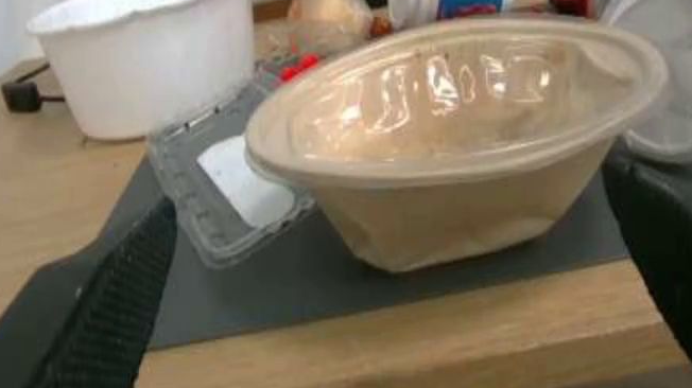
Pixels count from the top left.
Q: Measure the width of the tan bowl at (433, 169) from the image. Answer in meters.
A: approx. 0.163 m
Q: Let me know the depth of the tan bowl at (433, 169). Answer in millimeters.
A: approx. 197 mm
